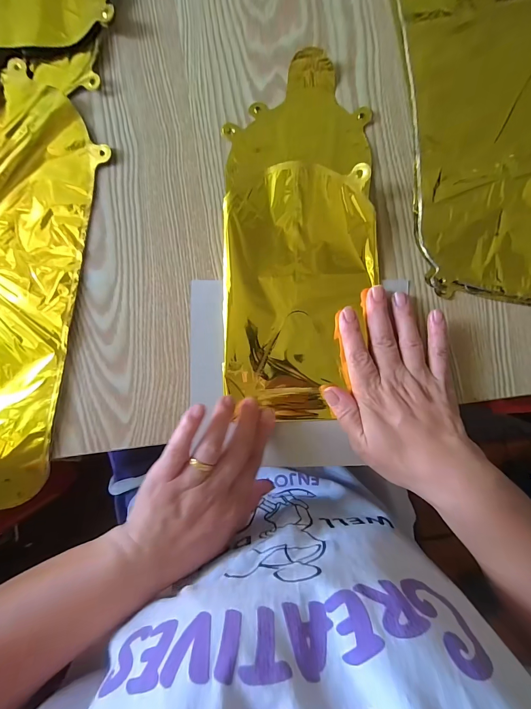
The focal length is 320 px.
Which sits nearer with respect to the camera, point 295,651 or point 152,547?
point 295,651

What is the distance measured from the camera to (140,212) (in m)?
0.290

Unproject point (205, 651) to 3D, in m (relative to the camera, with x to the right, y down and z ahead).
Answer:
(-0.029, 0.145, 0.157)

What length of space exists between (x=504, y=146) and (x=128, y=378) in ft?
1.264

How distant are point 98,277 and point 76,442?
14.7 cm

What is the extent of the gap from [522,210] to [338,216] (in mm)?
157

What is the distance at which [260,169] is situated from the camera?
282 millimetres

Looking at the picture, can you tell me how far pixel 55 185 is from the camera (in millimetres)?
284

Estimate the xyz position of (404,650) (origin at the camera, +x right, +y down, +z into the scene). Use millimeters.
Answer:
(69, 146, 159)

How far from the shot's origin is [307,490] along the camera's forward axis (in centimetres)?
33.4

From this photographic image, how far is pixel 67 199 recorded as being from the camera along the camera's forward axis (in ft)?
0.932

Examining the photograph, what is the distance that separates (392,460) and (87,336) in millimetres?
276

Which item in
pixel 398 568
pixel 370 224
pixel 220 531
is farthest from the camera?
pixel 370 224

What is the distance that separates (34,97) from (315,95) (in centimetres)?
25.1

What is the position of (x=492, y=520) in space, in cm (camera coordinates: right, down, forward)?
(16.2, 11.8, 22.9)

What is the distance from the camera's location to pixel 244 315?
0.921 ft

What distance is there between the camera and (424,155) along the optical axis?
11.11 inches

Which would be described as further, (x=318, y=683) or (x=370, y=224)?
(x=370, y=224)

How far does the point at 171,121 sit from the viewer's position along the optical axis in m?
0.290

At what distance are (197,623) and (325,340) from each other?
21.3 cm

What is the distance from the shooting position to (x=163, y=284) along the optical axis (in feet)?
0.943

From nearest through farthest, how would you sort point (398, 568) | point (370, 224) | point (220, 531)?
1. point (398, 568)
2. point (220, 531)
3. point (370, 224)

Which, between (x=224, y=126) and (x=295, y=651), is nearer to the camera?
(x=295, y=651)
